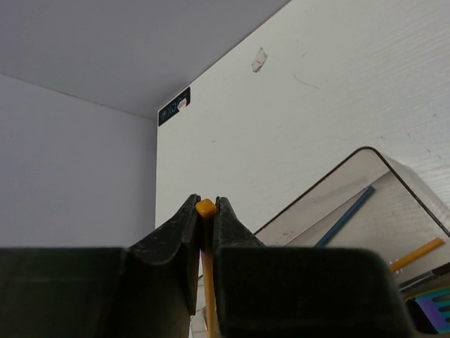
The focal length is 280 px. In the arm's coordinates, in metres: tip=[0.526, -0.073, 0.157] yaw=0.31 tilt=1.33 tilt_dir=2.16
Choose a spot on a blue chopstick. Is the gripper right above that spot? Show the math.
Blue chopstick: at (349, 214)
Where the gripper would land: (334, 225)
Offset right in the picture: about 0.014 m
Offset up in the picture: about 0.008 m
Picture right, in the arm's axes = (cos(yaw), sin(yaw)) = (cos(0.31), sin(0.31)) = (0.952, 0.305)
Picture up, in the arm's axes = (-sin(yaw), cos(yaw)) = (-0.305, 0.952)
Move = offset right * picture right + offset up * picture up = 0.014 * (0.952, 0.305) + 0.008 * (-0.305, 0.952) = (0.011, 0.012) m
Goal = tip + move = (0.526, -0.073) + (0.011, 0.012) = (0.537, -0.061) m
Distance to move = sqrt(0.011^2 + 0.012^2) = 0.016 m
Lined up (within 0.02 m)? 0.016 < 0.02, so yes
